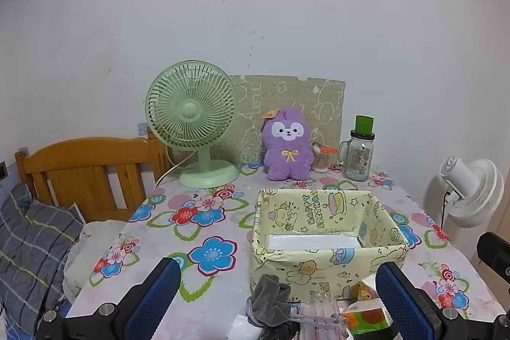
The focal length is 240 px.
Tell me the distance from the viewpoint to the white fan at pixel [477, 183]. Measure in mm. Don't use digits.
Answer:
Six hundred thirty-four millimetres
Tell me the distance from the viewpoint to the green desk fan at pixel [190, 102]. Measure in mm. Don't use digits.
Answer:
Four hundred fifty-four millimetres
Tell me the distance from the viewpoint to the purple plush toy. Measure in mm. Don't use digits.
Answer:
Six hundred twenty-eight millimetres
